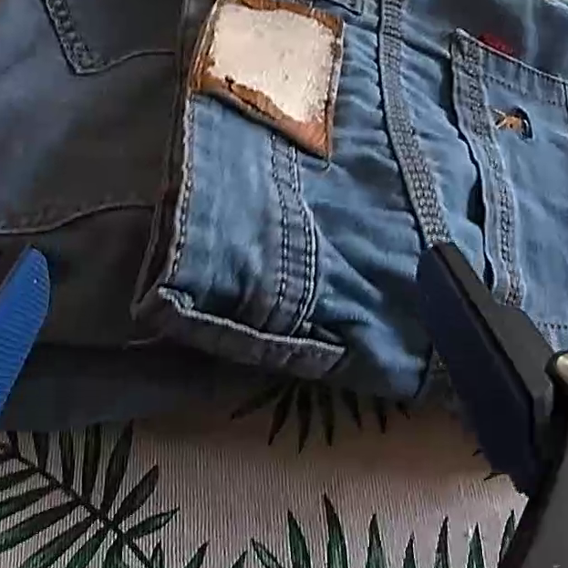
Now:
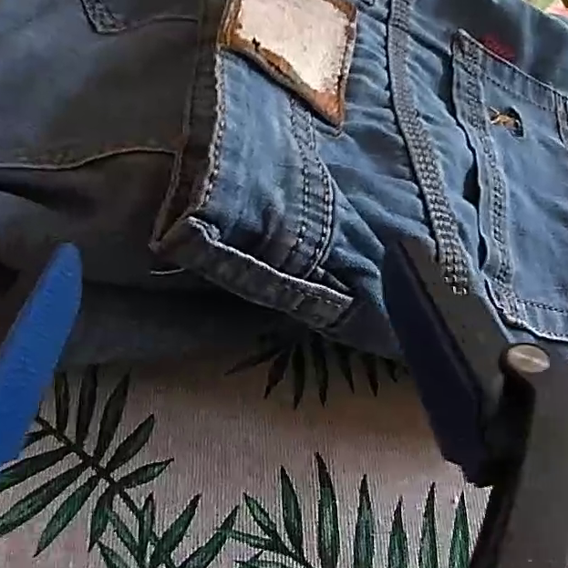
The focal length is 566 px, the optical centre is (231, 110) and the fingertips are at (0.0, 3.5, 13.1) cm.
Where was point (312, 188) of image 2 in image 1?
[292, 240]
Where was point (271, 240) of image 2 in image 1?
[250, 302]
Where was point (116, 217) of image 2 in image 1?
[96, 278]
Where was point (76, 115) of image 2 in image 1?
[55, 170]
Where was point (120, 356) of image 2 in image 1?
[119, 412]
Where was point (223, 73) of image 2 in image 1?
[193, 122]
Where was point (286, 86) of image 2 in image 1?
[266, 123]
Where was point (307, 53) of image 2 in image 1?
[289, 81]
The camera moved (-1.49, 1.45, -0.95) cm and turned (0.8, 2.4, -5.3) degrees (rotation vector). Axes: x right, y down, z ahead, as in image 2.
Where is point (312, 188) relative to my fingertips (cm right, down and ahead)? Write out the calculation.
Same point in image 1: (292, 240)
Lens distortion: small
Corrected for the turn = (292, 240) rotated by (-0.8, -2.4, 5.3) degrees = (256, 252)
Parallax in y = 252 - 188 = 64 px
Pixels from centre = 252 - 110 = 142 px
Depth = (focal length · move down - pixels from centre · move ahead) / parallax = (566 · 1.45 - 142 · (-0.95)) / 64 = (820.7 - (-134.9)) / 64 = 955.6 / 64 = 14.9 cm
Right of the camera = (x - centre x) · depth / focal length = (312 - 231) · 14.9 / 566 = 2.1 cm
Down from the camera = (y - centre y) · depth / focal length = (188 - 110) · 14.9 / 566 = 2.1 cm
Offset = (right, down, depth) - fingertips = (2.1, 2.1, 14.9) - (0.0, 3.5, 13.1) = (2.1, -1.4, 1.8) cm
Between the fingers? no
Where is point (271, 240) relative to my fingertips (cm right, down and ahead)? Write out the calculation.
Same point in image 1: (250, 302)
Lens distortion: small
Corrected for the turn = (250, 302) rotated by (-0.8, -2.4, 5.3) degrees = (208, 311)
Parallax in y = 311 - 240 = 71 px
Pixels from centre = 311 - 110 = 201 px
Depth = (focal length · move down - pixels from centre · move ahead) / parallax = (566 · 1.45 - 201 · (-0.95)) / 71 = (820.7 - (-190.95)) / 71 = 1011.65 / 71 = 14.2 cm
Right of the camera = (x - centre x) · depth / focal length = (271 - 231) · 14.2 / 566 = 1.0 cm
Down from the camera = (y - centre y) · depth / focal length = (240 - 110) · 14.2 / 566 = 3.3 cm
Offset = (right, down, depth) - fingertips = (1.0, 3.3, 14.2) - (0.0, 3.5, 13.1) = (1.0, -0.2, 1.1) cm
Between the fingers? maybe
